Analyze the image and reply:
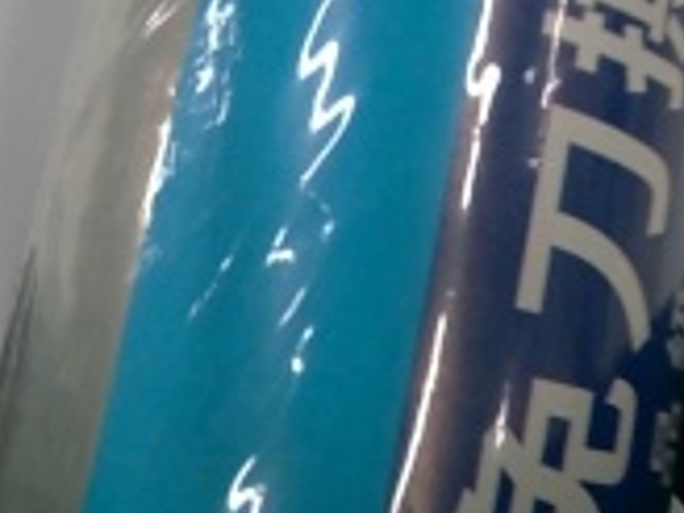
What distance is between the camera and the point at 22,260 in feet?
0.385

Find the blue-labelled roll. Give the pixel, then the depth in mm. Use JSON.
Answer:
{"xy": [389, 223], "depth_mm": 61}

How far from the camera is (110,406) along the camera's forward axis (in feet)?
0.209

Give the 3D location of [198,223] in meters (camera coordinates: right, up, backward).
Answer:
(-0.010, 0.002, -0.064)

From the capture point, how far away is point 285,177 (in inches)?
2.47

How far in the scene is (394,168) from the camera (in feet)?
0.202

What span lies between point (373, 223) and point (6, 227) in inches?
2.92

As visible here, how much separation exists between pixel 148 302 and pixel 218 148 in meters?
0.012

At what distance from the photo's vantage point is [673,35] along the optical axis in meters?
0.068

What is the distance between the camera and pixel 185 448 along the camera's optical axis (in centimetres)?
6.1

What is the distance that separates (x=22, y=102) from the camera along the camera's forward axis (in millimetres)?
120

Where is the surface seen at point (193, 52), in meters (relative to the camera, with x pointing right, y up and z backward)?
(-0.011, 0.015, -0.066)

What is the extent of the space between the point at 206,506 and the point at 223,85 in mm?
29

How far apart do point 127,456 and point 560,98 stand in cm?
3.8

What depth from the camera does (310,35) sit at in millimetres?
64
